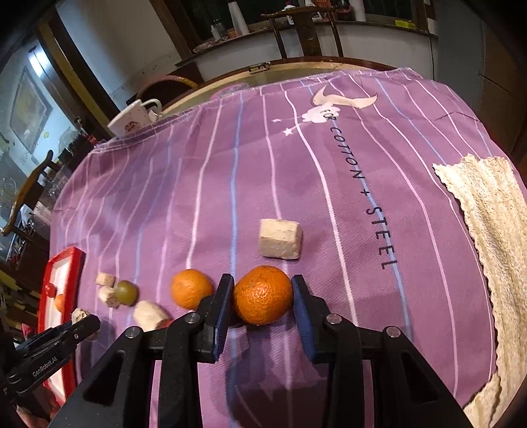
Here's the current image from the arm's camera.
Query: Ignore everything else; how wide is the orange near [262, 298]? A rough figure will do. Don't use digits.
Result: Thirty-six millimetres.
Query: Estimate the true distance between the orange near [262, 298] and the white mug near [134, 116]. A rough figure will do. Don't use digits.
Result: Four hundred fifty-seven millimetres.
Query: Please tell me the depth of the orange near [262, 298] as seen from the camera. A rough figure will do. Don't use digits.
Result: One hundred five millimetres.
